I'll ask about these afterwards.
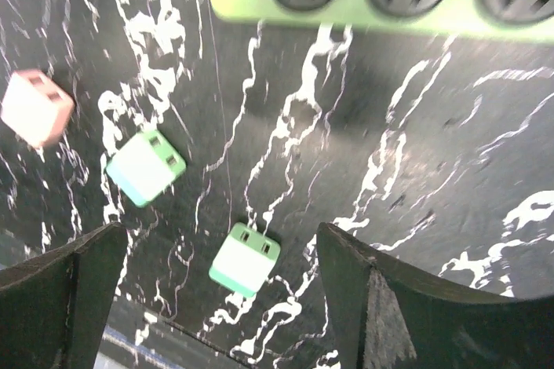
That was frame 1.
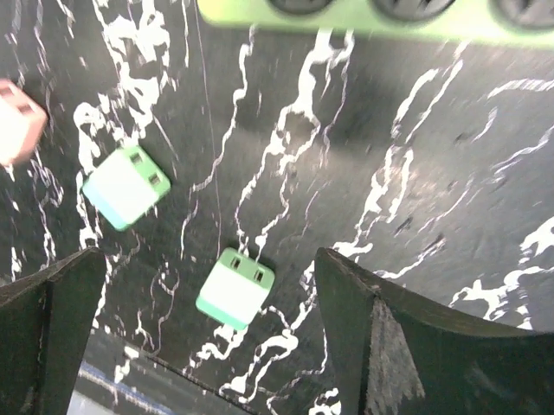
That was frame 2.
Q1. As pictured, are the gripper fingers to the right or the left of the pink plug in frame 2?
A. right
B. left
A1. A

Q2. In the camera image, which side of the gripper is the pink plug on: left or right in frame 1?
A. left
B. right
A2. A

